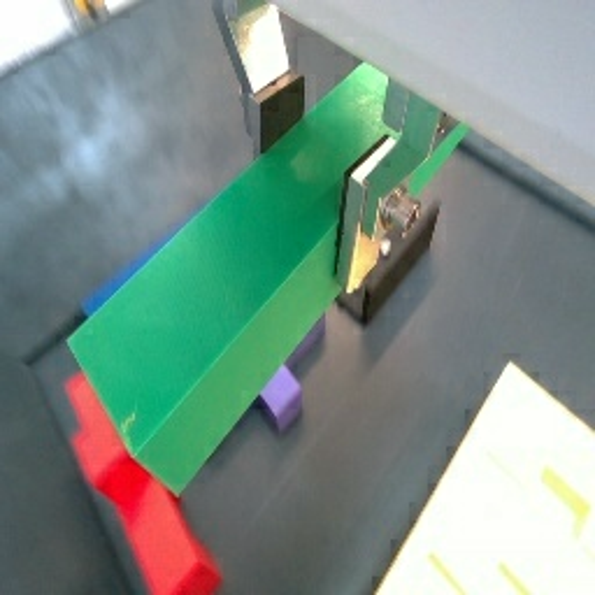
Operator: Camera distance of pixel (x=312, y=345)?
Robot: roughly 379 millimeters
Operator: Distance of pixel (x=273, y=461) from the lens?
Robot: roughly 327 millimeters
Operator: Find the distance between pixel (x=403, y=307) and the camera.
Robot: roughly 392 millimeters
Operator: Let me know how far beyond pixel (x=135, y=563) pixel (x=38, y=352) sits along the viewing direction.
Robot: roughly 96 millimeters
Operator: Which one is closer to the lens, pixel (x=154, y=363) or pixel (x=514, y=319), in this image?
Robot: pixel (x=154, y=363)
